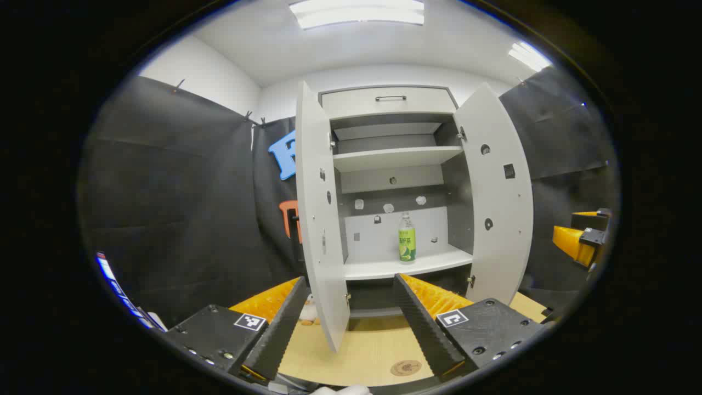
Is the point at 309,165 in front of the point at 443,284, as seen from the camera? True or false?
True

Give me the depth of the point at 357,191. In centimetres, please. No need to be exact.
Approximately 77 cm

dist the point at 443,284 to the point at 357,191 in centimetres? No need to be exact.
Approximately 63 cm

Range to the point at 481,263 in centimetres? No need to be exact.
Approximately 40 cm

So is the point at 384,279 further from the camera than 120 cm, would you say? True or false?
False

